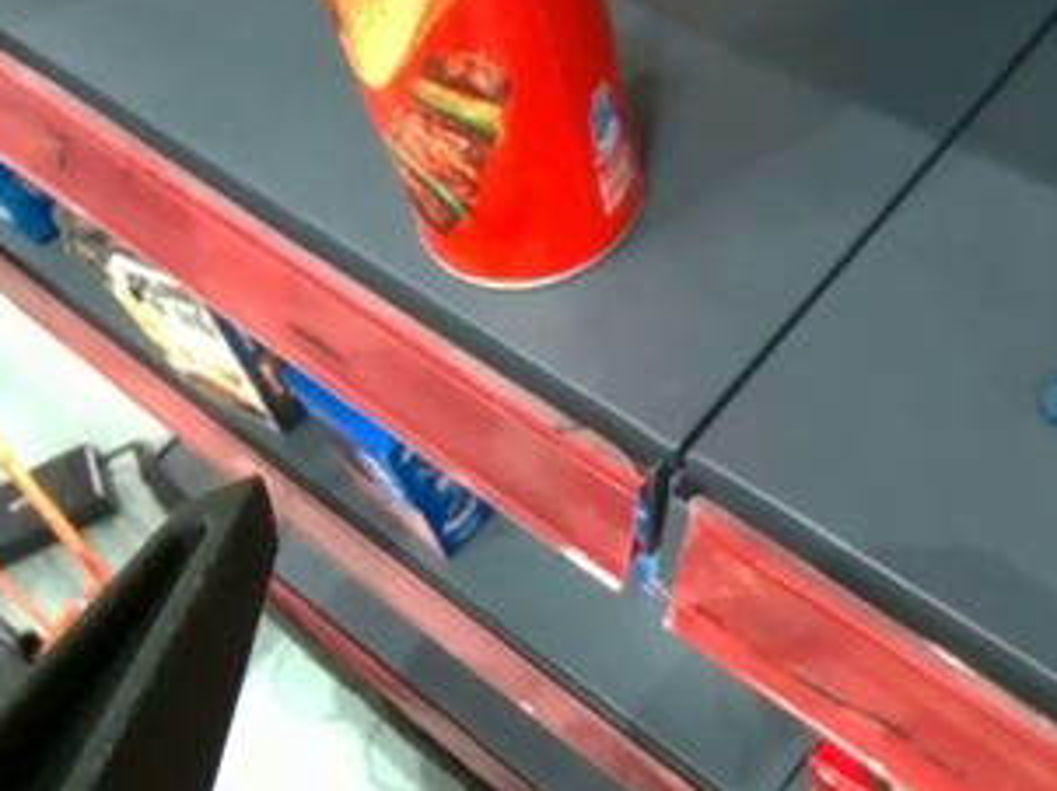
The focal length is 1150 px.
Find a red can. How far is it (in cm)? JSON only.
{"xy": [470, 1], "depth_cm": 24.7}
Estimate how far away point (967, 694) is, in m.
0.259
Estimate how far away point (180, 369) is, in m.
0.831
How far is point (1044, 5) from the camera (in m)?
0.342
